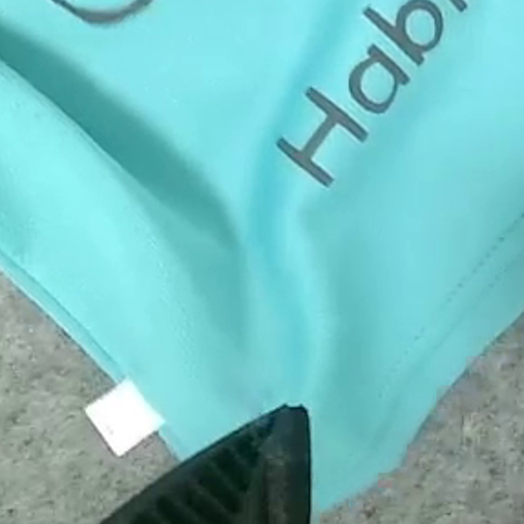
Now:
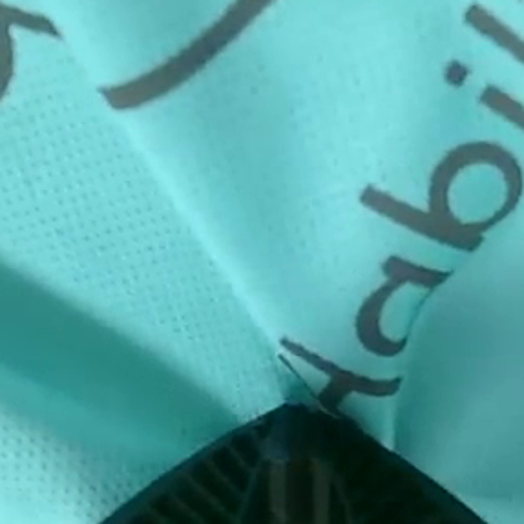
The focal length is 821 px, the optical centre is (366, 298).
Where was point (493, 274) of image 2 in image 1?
[422, 75]
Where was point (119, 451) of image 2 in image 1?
[219, 221]
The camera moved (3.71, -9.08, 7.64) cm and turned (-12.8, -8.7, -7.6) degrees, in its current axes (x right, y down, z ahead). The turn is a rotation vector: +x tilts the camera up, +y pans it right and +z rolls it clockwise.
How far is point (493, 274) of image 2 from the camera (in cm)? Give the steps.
Match in image 1: (422, 75)
Lens distortion: small
With the camera's turn undone = (422, 75) rotated by (12.8, 8.7, 7.6) degrees = (607, -128)
Disparity in y = -128 - 274 = -402 px
Pixels from centre = -128 - 298 = -426 px
Depth = (focal length · move down - pixels from centre · move ahead) / disparity = (821 · (-9.08) - (-426) · 7.64) / (-402) = (-7454.68 - (-3254.64)) / (-402) = -4200.04 / (-402) = 10.4 cm
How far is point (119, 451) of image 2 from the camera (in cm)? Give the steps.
Match in image 1: (219, 221)
Lens distortion: small
With the camera's turn undone = (219, 221) rotated by (12.8, 8.7, 7.6) degrees = (366, 20)
Disparity in y = 20 - 451 = -431 px
Pixels from centre = 20 - 298 = -278 px
Depth = (focal length · move down - pixels from centre · move ahead) / disparity = (821 · (-9.08) - (-278) · 7.64) / (-431) = (-7454.68 - (-2123.92)) / (-431) = -5330.76 / (-431) = 12.4 cm
